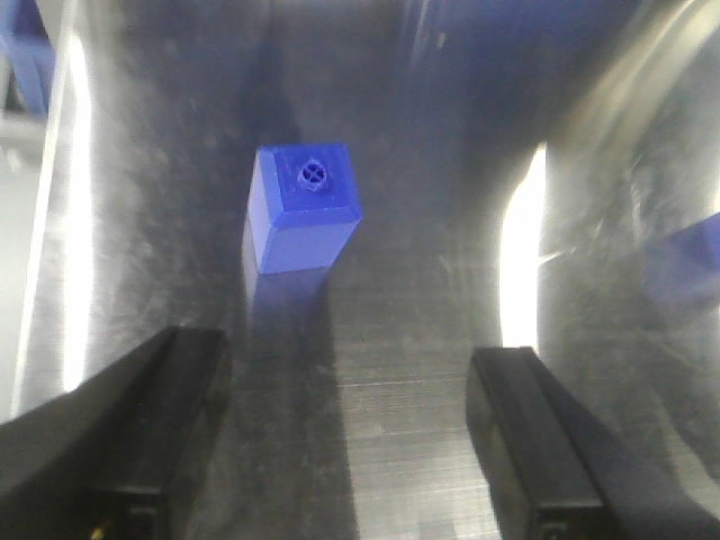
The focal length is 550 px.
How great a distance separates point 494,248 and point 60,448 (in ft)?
1.043

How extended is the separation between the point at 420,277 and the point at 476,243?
0.158 ft

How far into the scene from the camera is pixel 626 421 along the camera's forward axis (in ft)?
1.102

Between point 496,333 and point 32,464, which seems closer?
point 32,464

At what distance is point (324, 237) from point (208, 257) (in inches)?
2.86

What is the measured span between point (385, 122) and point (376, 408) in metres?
0.188

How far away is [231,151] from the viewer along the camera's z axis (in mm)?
338

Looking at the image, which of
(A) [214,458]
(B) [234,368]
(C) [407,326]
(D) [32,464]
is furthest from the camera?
(C) [407,326]

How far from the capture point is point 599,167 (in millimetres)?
411

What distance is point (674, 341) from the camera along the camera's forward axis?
1.207 feet

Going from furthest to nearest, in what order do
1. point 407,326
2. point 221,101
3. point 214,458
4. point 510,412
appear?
point 221,101 → point 407,326 → point 214,458 → point 510,412

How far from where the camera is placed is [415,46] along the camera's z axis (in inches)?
16.12

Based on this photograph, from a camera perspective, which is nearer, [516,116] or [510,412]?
[510,412]

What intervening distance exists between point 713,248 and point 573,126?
0.133m

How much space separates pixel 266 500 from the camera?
0.882 feet

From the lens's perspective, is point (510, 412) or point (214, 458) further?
point (214, 458)

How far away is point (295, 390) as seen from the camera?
292 mm

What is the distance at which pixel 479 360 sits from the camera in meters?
0.106

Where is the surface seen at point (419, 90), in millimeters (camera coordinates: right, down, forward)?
(51, -109, 394)

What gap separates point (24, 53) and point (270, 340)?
0.580 metres

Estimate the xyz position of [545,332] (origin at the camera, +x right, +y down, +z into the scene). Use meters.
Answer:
(0.123, 0.054, 0.345)

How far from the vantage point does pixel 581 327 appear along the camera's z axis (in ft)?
1.157

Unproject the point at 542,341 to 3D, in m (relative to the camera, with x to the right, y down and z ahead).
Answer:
(0.120, 0.059, 0.342)
